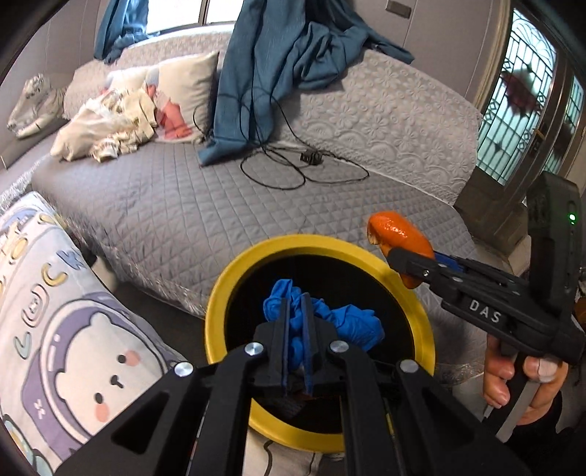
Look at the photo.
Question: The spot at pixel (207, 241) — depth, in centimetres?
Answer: Depth: 39.9 centimetres.

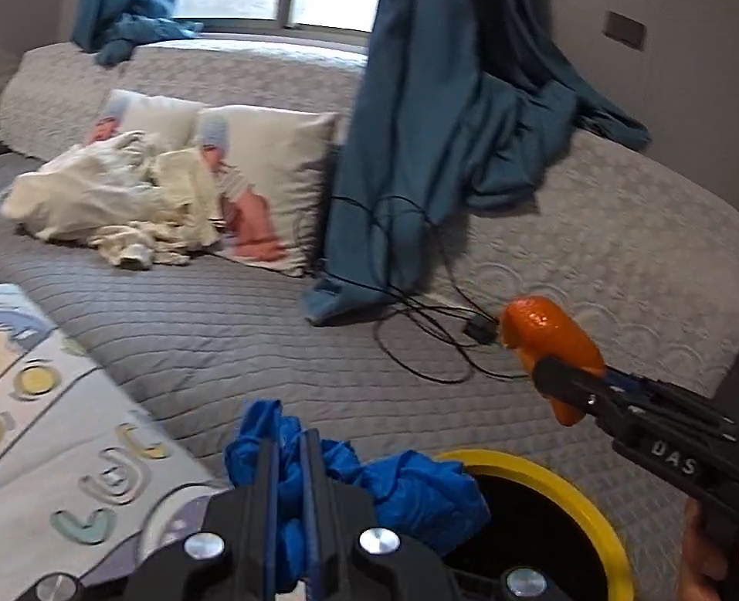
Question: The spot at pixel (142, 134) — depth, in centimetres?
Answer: Depth: 103.6 centimetres.

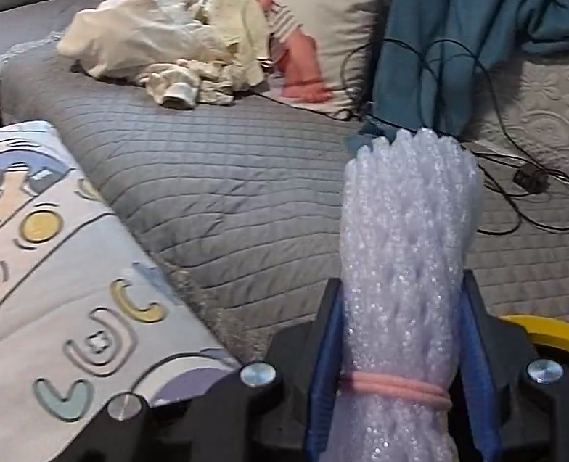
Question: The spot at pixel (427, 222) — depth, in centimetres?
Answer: Depth: 10.5 centimetres.

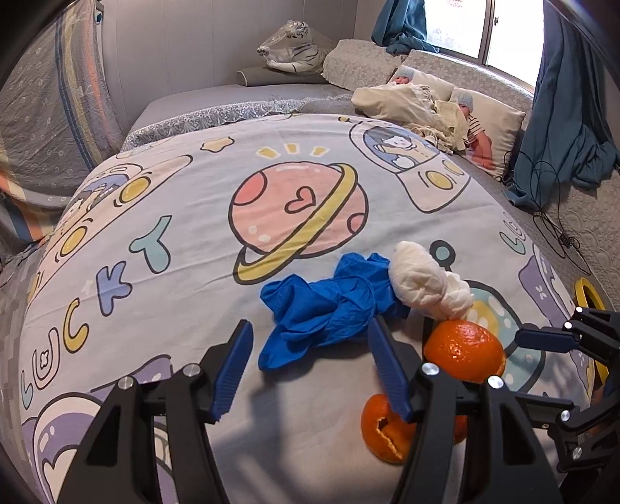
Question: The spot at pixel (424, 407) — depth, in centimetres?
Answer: Depth: 6.0 centimetres.

